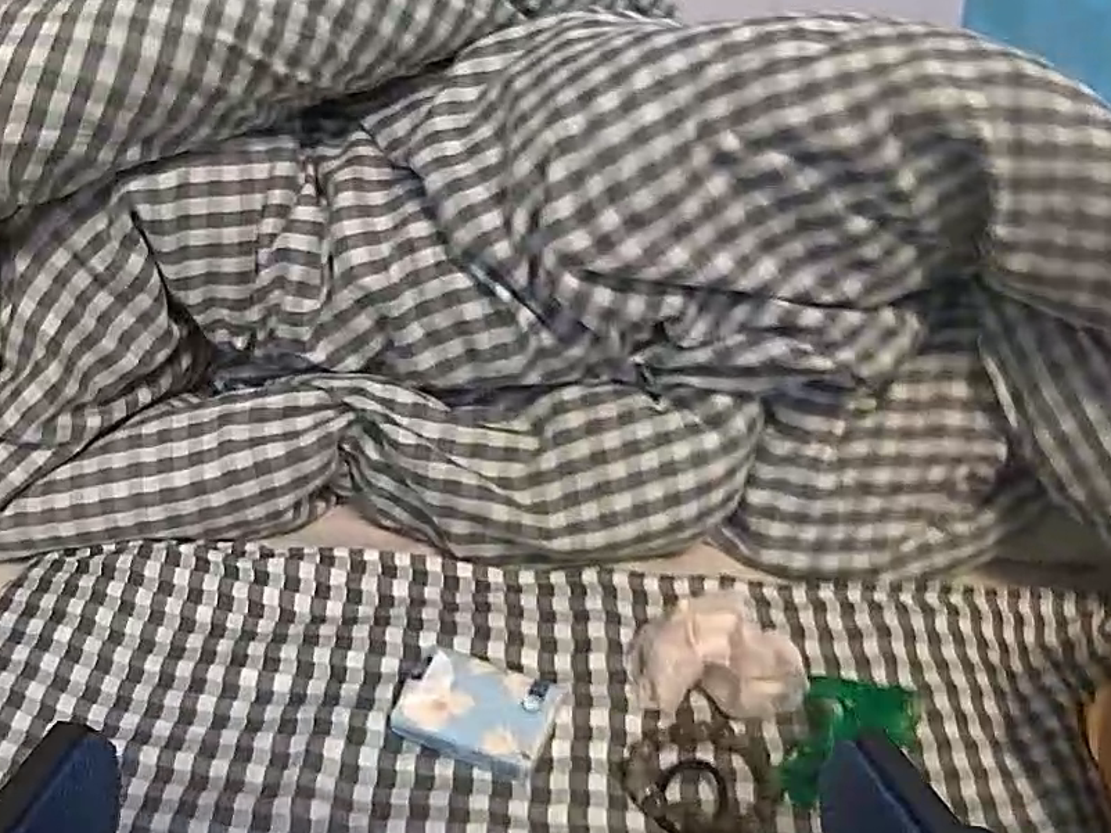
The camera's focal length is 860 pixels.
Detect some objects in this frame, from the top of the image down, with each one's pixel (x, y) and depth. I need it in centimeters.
1. crumpled white tissue: [714, 643], 41.6 cm
2. green plastic wrapper: [838, 708], 39.7 cm
3. blue floral tissue pack: [473, 710], 40.8 cm

